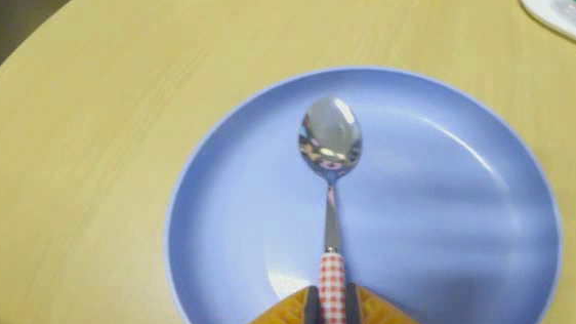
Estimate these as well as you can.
| estimated 3D distance, the surface at column 258, row 114 to the blue plate at column 452, row 208 | 0.13 metres |
| the surface at column 529, row 176 / the surface at column 341, row 164 distance | 0.11 metres |
| sensor-to-surface at column 529, row 176 distance | 0.16 metres |
| point-to-point distance the white coaster at column 543, row 10–the spoon at column 330, row 188 | 0.35 metres |
| the round table at column 83, row 116 camera distance | 0.26 metres |
| real distance the surface at column 360, row 109 to the round table at column 83, row 116 | 0.24 metres |
